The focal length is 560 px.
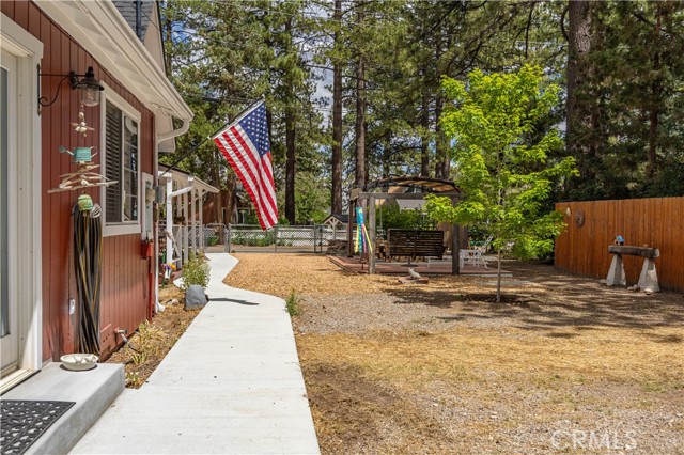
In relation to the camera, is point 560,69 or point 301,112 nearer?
point 560,69

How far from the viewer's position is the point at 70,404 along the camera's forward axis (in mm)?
3244

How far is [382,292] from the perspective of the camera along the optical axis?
436 inches

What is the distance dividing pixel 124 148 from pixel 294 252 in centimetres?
1826

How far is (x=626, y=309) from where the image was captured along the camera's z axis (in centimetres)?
926

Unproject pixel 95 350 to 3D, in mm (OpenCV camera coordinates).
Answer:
(-2020, 1012, 4617)

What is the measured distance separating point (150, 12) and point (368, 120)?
77.5ft

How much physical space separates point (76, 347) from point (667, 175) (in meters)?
14.2

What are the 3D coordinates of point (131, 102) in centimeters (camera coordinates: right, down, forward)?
(-236, -141, 632)

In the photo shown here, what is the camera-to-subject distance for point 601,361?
5.69 m

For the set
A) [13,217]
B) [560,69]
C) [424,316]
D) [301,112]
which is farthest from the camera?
[301,112]

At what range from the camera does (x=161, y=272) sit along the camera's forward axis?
1195cm

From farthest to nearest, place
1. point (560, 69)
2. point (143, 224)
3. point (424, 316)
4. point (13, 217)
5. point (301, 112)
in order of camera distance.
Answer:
point (301, 112), point (560, 69), point (424, 316), point (143, 224), point (13, 217)

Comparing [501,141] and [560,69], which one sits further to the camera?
[560,69]

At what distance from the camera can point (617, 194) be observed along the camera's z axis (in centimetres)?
1662

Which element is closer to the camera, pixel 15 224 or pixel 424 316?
pixel 15 224

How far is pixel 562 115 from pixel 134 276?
17543 mm

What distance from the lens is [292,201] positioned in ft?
105

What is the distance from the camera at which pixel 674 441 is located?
3.60 m

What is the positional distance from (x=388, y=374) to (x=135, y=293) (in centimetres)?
325

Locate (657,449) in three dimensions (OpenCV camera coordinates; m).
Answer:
(1.96, 1.37, 3.49)

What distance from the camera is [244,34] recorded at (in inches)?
1177

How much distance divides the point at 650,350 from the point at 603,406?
2441 millimetres
